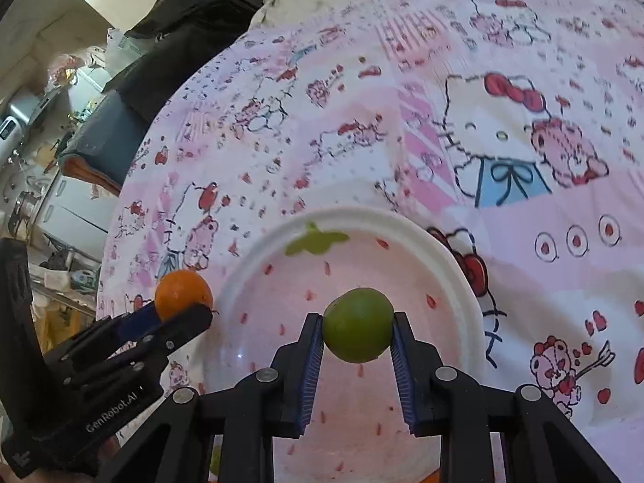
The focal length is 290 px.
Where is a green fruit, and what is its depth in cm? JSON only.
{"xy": [358, 320], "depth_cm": 10.7}
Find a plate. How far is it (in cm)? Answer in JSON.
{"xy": [356, 455], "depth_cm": 14.2}
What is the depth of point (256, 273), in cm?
21.2
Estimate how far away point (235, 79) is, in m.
0.405
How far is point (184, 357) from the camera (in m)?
0.226
